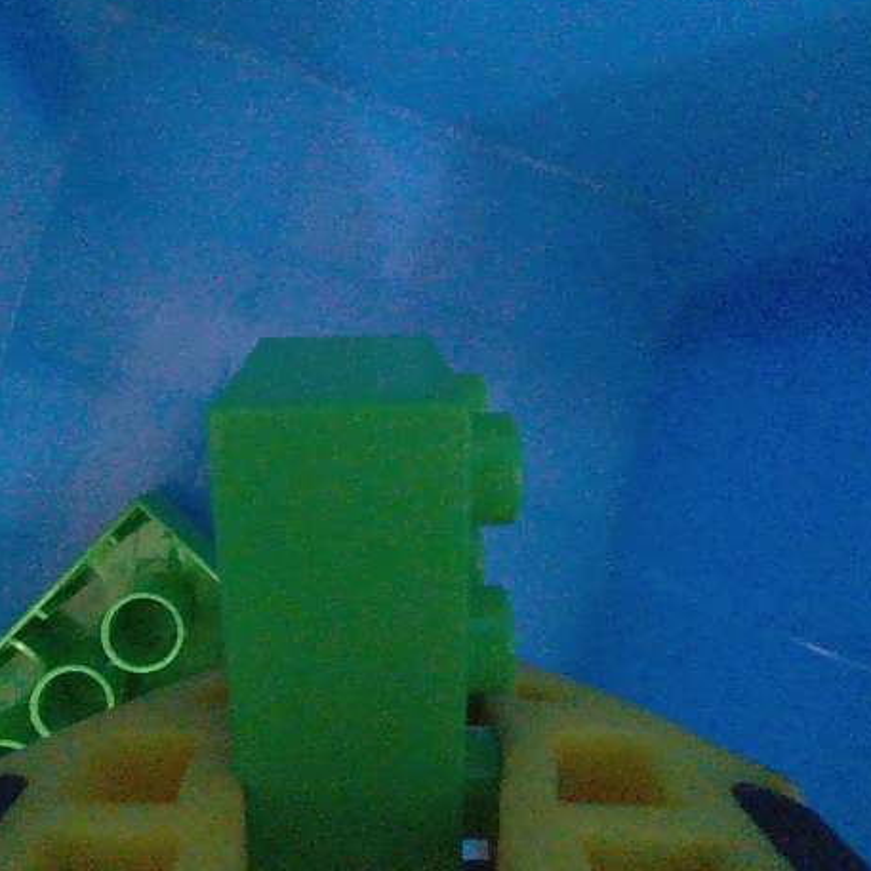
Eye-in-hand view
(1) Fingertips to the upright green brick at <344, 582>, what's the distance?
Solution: 4.4cm from the fingertips.
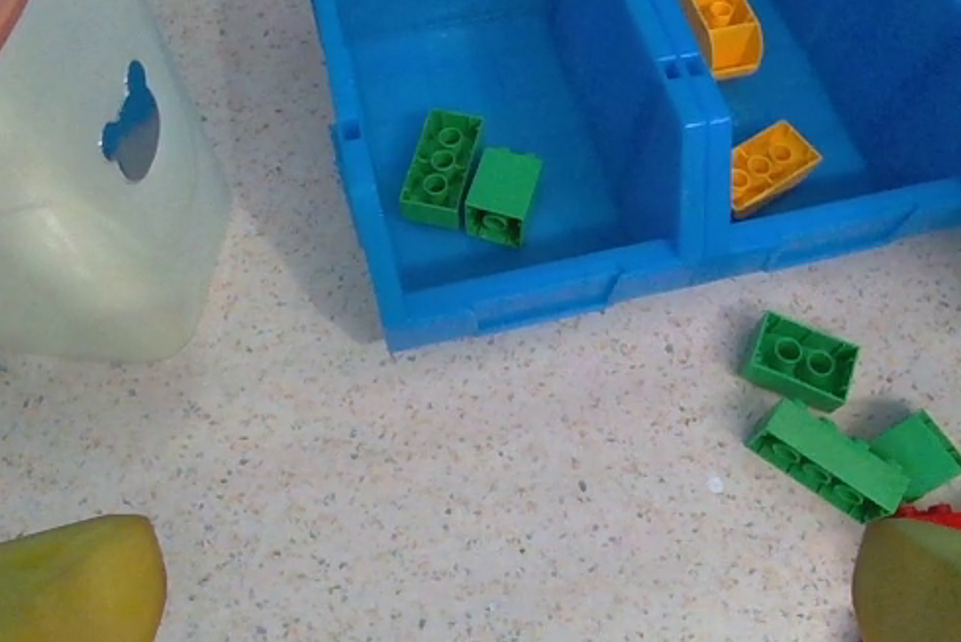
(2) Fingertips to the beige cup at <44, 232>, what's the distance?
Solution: 24.7cm from the fingertips.
